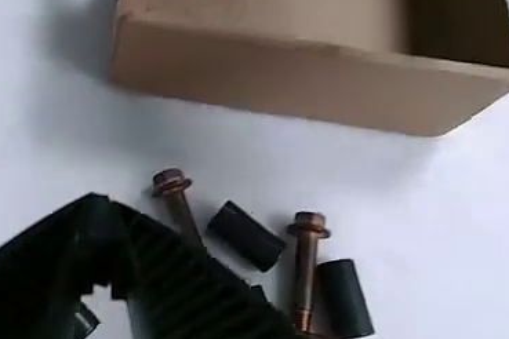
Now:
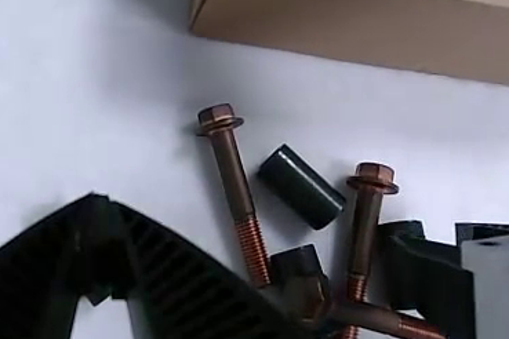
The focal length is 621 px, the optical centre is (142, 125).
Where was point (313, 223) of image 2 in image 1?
[261, 267]
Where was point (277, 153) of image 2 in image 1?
[225, 208]
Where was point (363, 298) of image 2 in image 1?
[309, 329]
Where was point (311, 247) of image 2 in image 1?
[258, 287]
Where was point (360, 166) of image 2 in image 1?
[297, 214]
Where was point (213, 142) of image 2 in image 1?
[167, 201]
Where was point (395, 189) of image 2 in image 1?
[327, 233]
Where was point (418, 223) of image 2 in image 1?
[350, 262]
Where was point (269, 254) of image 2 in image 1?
hidden
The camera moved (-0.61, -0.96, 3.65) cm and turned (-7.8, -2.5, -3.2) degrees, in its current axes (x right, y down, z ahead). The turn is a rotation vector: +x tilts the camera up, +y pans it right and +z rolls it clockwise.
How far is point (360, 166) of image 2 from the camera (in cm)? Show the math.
Match in image 1: (297, 214)
Lens distortion: small
Without the rotation = (297, 214) rotated by (7.8, 2.5, 3.2) degrees = (321, 139)
Parallax in x = 321 - 360 = -39 px
Pixels from centre = 321 - 142 = 179 px
Depth = (focal length * move right - pixels from centre * move ahead) / parallax = (621 * (-0.61) - 179 * 3.65) / (-39) = (-378.81 - 653.35) / (-39) = -1032.16 / (-39) = 26.5 cm
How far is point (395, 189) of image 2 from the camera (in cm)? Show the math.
Match in image 1: (327, 233)
Lens distortion: small
Without the rotation = (327, 233) rotated by (7.8, 2.5, 3.2) degrees = (350, 159)
Parallax in x = 350 - 395 = -45 px
Pixels from centre = 350 - 142 = 208 px
Depth = (focal length * move right - pixels from centre * move ahead) / parallax = (621 * (-0.61) - 208 * 3.65) / (-45) = (-378.81 - 759.2) / (-45) = -1138.01 / (-45) = 25.3 cm
